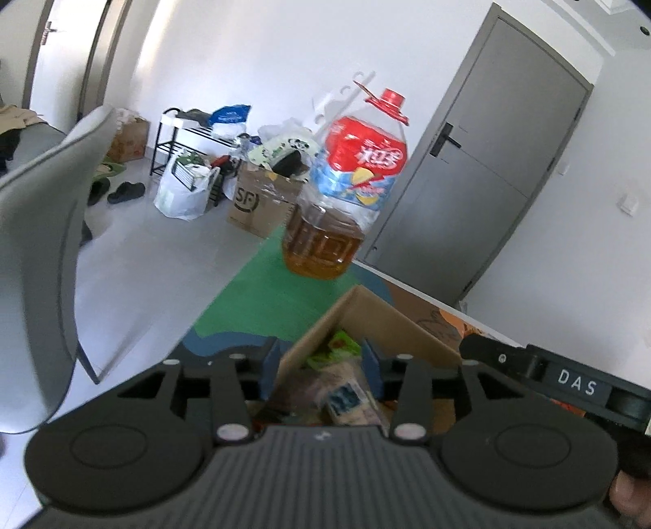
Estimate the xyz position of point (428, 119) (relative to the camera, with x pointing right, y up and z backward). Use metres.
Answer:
(0.649, 0.925, -1.589)

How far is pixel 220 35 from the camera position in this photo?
1.497 m

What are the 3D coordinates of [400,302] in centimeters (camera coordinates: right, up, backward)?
(14.0, -5.6, -52.8)

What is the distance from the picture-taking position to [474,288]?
6.640 feet

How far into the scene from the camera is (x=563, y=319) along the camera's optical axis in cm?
106.1

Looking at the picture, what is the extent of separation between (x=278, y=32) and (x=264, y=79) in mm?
344

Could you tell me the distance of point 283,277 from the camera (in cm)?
44.5

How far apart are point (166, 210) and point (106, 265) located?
56.0 centimetres

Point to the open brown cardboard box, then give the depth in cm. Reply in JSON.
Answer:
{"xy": [379, 322], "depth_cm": 32.2}

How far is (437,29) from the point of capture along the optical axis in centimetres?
127.2

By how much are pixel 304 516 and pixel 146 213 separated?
1.915 metres

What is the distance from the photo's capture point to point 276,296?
0.406 meters

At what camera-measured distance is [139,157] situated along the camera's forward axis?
6.636ft

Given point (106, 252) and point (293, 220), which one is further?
point (106, 252)

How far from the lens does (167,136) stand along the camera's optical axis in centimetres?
188.0

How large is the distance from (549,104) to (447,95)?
0.737m

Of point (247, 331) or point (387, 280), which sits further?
point (387, 280)

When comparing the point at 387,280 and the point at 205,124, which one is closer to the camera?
the point at 387,280
